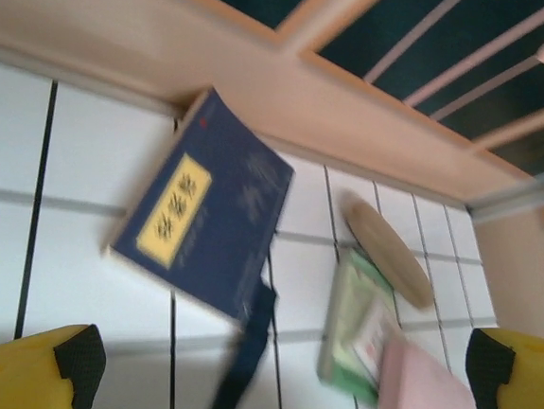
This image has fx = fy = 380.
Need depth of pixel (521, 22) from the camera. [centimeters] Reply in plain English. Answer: Measured from the camera, pixel (521, 22) is 31.5 cm away.
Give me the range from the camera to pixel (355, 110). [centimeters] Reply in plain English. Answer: In this image, the depth of pixel (355, 110) is roughly 41.1 cm.
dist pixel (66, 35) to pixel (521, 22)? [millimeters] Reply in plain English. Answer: Taking depth into account, pixel (66, 35) and pixel (521, 22) are 369 mm apart.
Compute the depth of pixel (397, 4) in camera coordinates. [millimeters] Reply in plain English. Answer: The range from the camera to pixel (397, 4) is 288 mm.
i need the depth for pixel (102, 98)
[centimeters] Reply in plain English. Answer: The camera is separated from pixel (102, 98) by 31.3 cm.
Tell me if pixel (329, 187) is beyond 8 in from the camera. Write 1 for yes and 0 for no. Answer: 1
